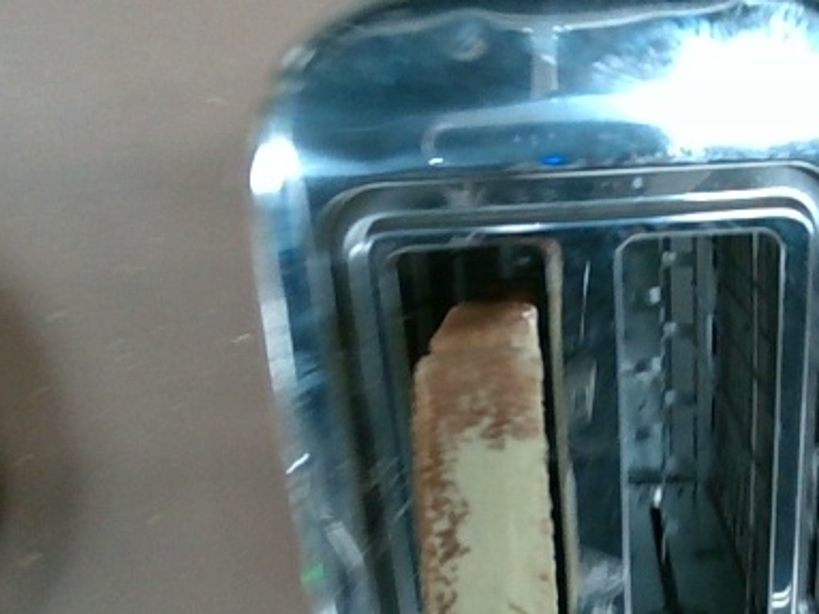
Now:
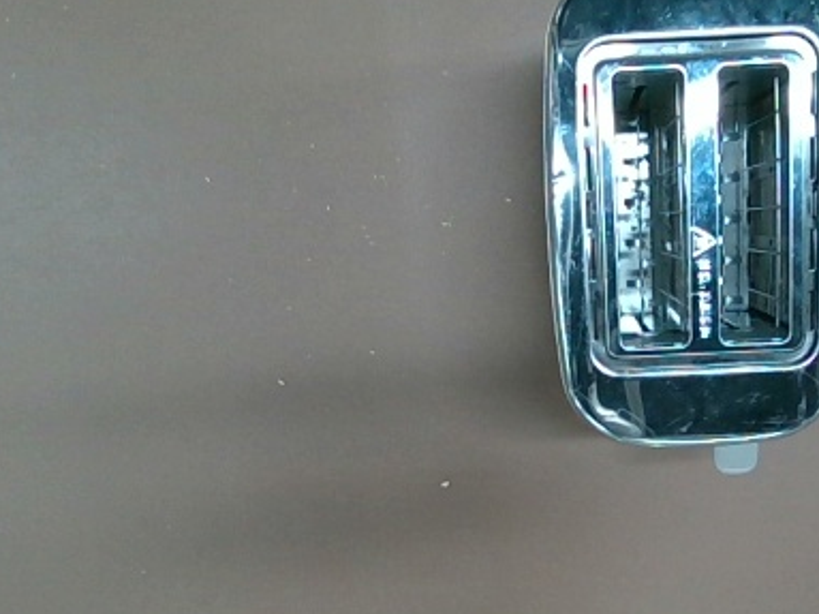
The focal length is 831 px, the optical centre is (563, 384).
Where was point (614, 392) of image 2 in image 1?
out of view
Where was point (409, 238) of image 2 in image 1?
[196, 363]
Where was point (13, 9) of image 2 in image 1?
out of view
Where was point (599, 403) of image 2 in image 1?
out of view
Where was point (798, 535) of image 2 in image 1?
out of view
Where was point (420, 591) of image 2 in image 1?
out of view
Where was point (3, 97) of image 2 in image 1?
out of view
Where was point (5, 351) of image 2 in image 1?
out of view
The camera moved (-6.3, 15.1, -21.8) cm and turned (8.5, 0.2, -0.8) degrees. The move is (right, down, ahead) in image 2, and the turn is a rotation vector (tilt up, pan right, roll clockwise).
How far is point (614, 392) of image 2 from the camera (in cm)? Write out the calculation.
Match in image 1: out of view, so can't triangulate
Estimated depth ≈ 43.7 cm
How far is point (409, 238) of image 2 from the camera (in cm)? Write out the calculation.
Match in image 1: (196, 363)
Lens distortion: small
With the camera's turn undone = (196, 363) rotated by (-8.5, -0.2, 0.8) degrees = (189, 482)
Shift in y = 482 - 238 = 244 px
Pixels from centre = 482 - 384 = 98 px
Depth = (focal length * move down - pixels from centre * move ahead) / shift = (831 * 15.1 - 98 * (-21.8)) / 244 = (12548.1 - (-2136.4)) / 244 = 14684.5 / 244 = 60.2 cm
